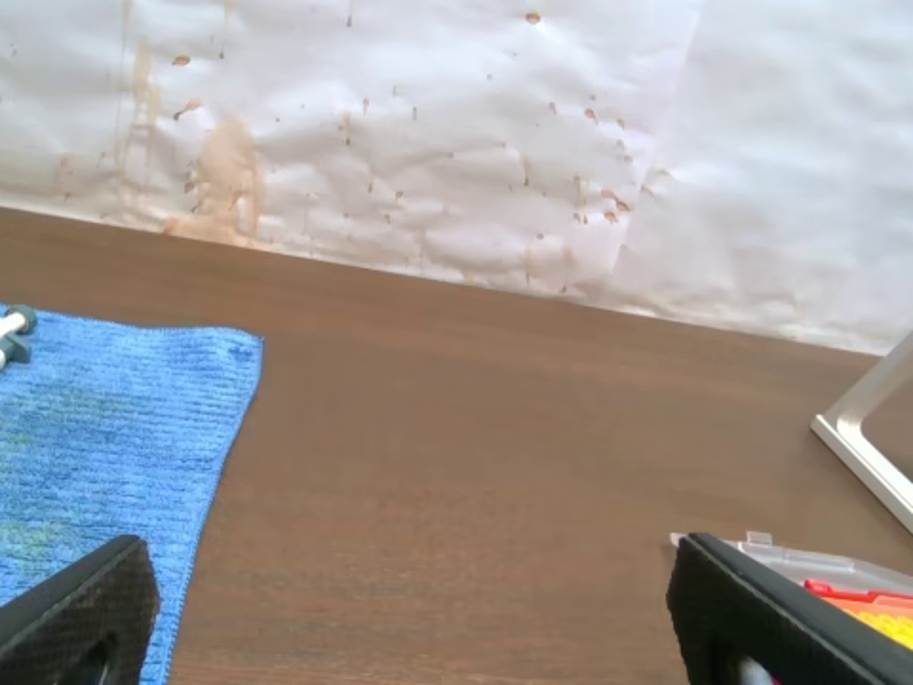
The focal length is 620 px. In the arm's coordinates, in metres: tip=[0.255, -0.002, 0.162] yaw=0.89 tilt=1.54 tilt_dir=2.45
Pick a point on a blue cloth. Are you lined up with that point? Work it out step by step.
Blue cloth: at (71, 457)
Spot straight below the gripper: below the picture
Error right in the picture: about -0.155 m
Error up in the picture: about 0.178 m
Picture right, in the arm's axes = (cos(yaw), sin(yaw)) = (cos(0.89), sin(0.89)) = (0.629, 0.777)
Picture up, in the arm's axes = (-sin(yaw), cos(yaw)) = (-0.777, 0.629)
Move = error right * picture right + error up * picture up = -0.155 * (0.629, 0.777) + 0.178 * (-0.777, 0.629) = (-0.236, -0.008) m
Target = tip + move = (0.255, -0.002) + (-0.236, -0.008) = (0.019, -0.010) m
Distance to move = sqrt((-0.236)^2 + (-0.008)^2) = 0.236 m
Lined up (within 0.02 m)? 0.236 >= 0.02, so no
